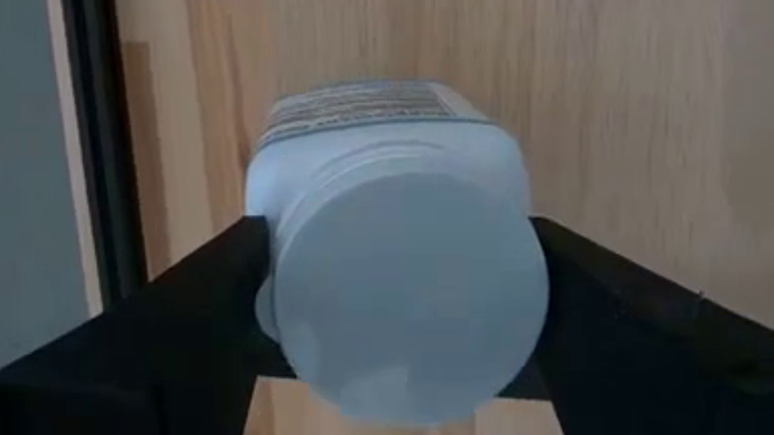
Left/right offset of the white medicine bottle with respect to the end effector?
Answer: 0.4 cm left
